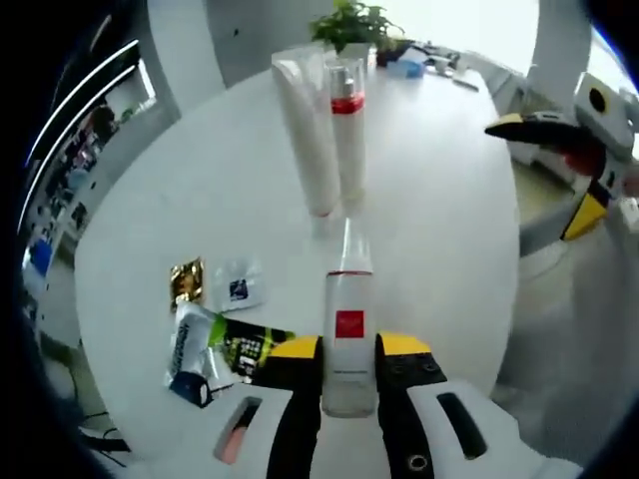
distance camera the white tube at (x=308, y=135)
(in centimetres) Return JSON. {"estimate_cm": 13.0}
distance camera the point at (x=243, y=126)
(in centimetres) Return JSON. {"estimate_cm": 41.3}
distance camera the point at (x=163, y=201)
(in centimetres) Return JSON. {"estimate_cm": 30.4}
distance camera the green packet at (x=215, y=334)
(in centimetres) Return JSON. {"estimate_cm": 18.1}
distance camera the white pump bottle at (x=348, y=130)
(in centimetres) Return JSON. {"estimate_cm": 17.1}
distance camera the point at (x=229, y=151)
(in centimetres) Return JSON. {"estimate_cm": 35.5}
